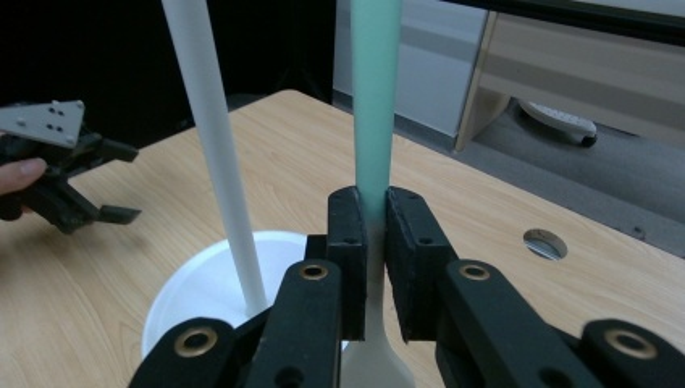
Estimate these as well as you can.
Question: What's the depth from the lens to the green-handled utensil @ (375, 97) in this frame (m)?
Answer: 0.08 metres.

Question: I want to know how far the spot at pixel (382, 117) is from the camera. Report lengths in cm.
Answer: 9 centimetres.

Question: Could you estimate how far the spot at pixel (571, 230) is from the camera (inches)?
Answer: 17 inches.

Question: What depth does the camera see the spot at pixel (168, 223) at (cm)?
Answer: 44 centimetres.

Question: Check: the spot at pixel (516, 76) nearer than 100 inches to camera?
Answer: Yes.

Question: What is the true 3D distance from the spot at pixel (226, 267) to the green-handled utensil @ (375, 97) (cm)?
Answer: 34 centimetres.

